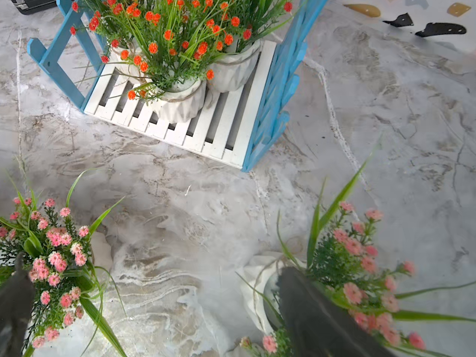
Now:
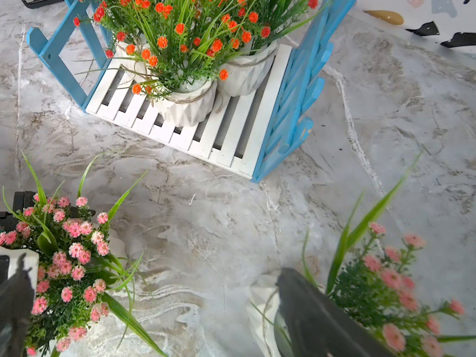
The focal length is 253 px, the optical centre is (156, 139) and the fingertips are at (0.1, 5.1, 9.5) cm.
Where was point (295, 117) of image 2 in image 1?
[276, 111]
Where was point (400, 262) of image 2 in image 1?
[364, 234]
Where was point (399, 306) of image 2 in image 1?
[362, 271]
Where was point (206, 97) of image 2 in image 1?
[197, 95]
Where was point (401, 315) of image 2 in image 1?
[366, 278]
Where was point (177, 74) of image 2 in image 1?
[168, 76]
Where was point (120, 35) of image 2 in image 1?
[114, 43]
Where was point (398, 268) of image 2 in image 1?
[363, 239]
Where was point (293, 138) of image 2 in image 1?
[273, 131]
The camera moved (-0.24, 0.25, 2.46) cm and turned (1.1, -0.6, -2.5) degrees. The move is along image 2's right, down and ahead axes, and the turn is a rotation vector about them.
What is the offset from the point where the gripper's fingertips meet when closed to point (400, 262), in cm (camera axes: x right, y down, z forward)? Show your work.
In image 1: (364, 234)
Lens distortion: small
Corrected for the turn = (364, 234) rotated by (-1.1, 0.6, 2.5) degrees = (366, 250)
Shift in x = 366 - 400 = -34 px
Pixels from centre = 366 - 156 = 210 px
Depth = (focal length · move right - pixels from centre · move ahead) / shift = (253 · (-0.24) - 210 · 2.46) / (-34) = (-60.72 - 516.6) / (-34) = -577.32 / (-34) = 17.0 cm
Right of the camera ≈ 16.4 cm
Down from the camera ≈ 7.8 cm
From the fingertips = (right, down, depth) - fingertips = (16.4, 7.8, 17.0) - (0.1, 5.1, 9.5) = (16.3, 2.7, 7.5) cm
Between the fingers? no
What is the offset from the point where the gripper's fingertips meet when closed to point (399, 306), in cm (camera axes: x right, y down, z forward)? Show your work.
In image 1: (362, 271)
Lens distortion: small
Corrected for the turn = (362, 271) rotated by (-1.1, 0.6, 2.5) degrees = (362, 288)
Shift in x = 362 - 399 = -37 px
Pixels from centre = 362 - 156 = 206 px
Depth = (focal length · move right - pixels from centre · move ahead) / shift = (253 · (-0.24) - 206 · 2.46) / (-37) = (-60.72 - 506.76) / (-37) = -567.48 / (-37) = 15.3 cm
Right of the camera ≈ 14.7 cm
Down from the camera ≈ 9.4 cm
From the fingertips = (right, down, depth) - fingertips = (14.7, 9.4, 15.3) - (0.1, 5.1, 9.5) = (14.6, 4.3, 5.8) cm
Between the fingers? no
